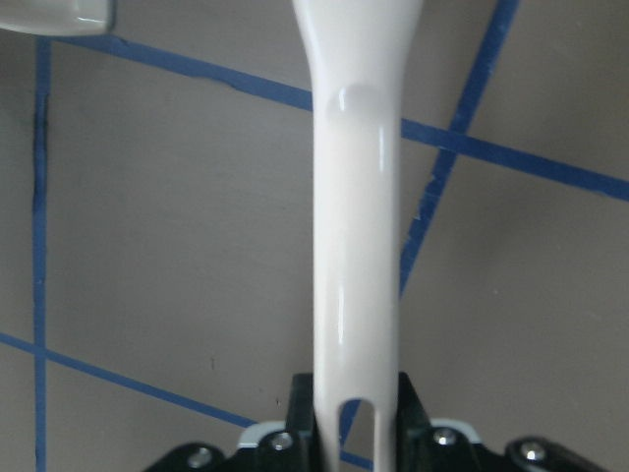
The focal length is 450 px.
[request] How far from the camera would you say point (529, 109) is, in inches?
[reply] Roughly 9 in from the viewpoint.
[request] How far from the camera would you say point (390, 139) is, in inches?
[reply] Roughly 5 in from the viewpoint.
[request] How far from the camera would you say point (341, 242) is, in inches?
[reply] Roughly 5 in from the viewpoint.
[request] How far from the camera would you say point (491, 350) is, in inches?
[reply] Roughly 11 in from the viewpoint.
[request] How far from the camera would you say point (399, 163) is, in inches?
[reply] Roughly 5 in from the viewpoint.
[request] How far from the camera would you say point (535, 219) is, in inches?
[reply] Roughly 10 in from the viewpoint.
